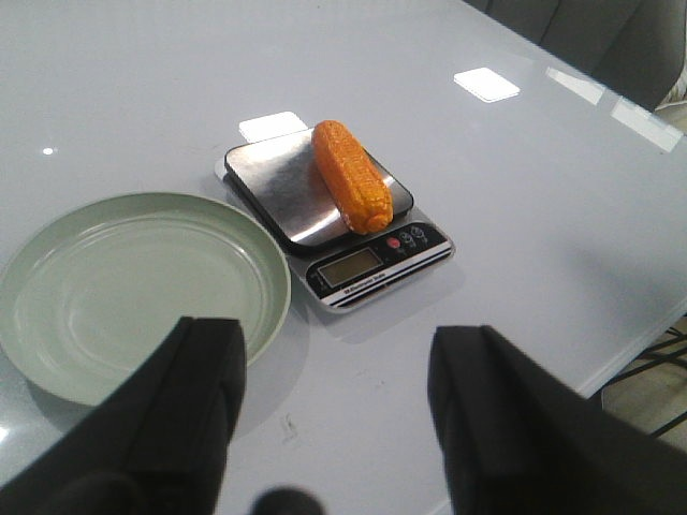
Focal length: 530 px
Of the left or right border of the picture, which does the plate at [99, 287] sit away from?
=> right
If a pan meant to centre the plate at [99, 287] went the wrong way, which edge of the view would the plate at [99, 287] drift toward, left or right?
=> left
